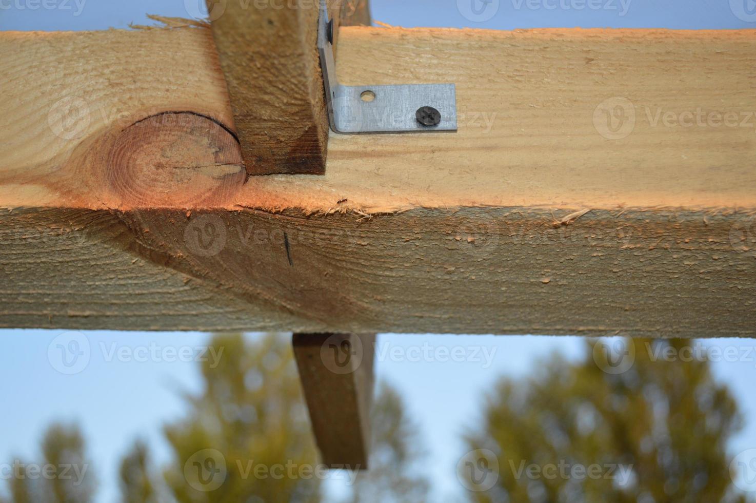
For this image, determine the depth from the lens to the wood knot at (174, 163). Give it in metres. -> 0.335 m.
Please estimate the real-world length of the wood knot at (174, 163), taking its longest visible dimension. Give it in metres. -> 0.055 m.
